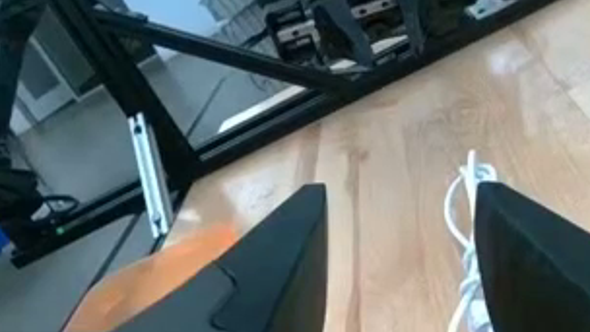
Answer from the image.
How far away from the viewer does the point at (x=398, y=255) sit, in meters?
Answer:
0.409 m
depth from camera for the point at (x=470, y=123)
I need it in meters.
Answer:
0.501 m
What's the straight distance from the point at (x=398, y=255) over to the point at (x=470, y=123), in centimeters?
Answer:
15.1 cm
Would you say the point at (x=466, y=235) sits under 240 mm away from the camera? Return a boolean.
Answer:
false
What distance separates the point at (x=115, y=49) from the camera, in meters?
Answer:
0.701 m
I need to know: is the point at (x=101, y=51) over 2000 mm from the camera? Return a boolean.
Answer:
false
